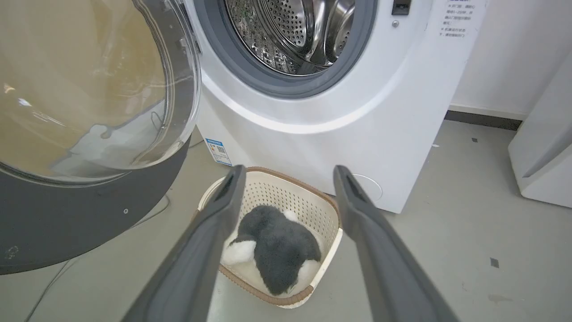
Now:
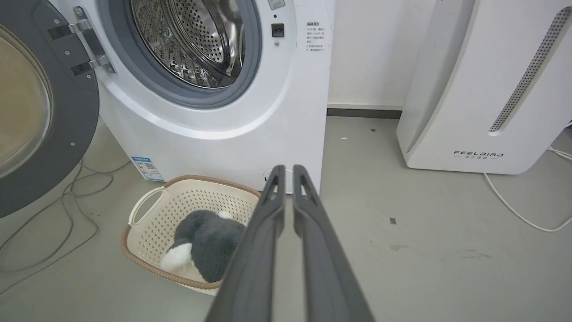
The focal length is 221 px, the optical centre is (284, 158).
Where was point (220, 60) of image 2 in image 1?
[301, 43]
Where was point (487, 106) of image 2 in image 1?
out of view
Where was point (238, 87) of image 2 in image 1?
[332, 76]
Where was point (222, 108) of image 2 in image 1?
[307, 99]
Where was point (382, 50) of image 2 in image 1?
[509, 40]
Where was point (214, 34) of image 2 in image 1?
[300, 14]
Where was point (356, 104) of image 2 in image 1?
[457, 105]
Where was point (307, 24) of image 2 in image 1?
[450, 0]
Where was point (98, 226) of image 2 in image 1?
[169, 200]
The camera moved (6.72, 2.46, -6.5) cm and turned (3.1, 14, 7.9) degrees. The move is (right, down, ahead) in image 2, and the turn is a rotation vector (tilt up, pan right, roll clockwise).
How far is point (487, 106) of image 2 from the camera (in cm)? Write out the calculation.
In image 1: out of view, so can't triangulate
Depth by eye ~ 54.9 cm
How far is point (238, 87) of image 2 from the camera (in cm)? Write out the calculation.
In image 1: (332, 76)
Lens distortion: small
With the camera's turn undone = (332, 76) rotated by (-3.1, -14, -7.9) degrees = (267, 89)
Disparity in x = 267 - 238 = 29 px
Pixels from centre = 267 - 284 = -17 px
Depth = (focal length * move right - pixels from centre * move ahead) / disparity = (221 * 6.72 - (-17) * (-6.5)) / 29 = (1485.12 - 110.5) / 29 = 1374.62 / 29 = 47.4 cm
